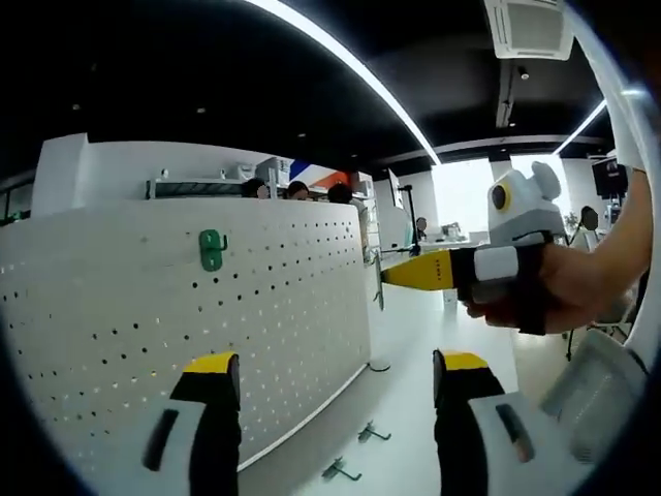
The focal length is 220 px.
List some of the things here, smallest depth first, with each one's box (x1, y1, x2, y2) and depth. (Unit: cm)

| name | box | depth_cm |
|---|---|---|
| green metal hook | [198, 229, 228, 272] | 20.8 |
| black monitor | [388, 168, 404, 210] | 198.8 |

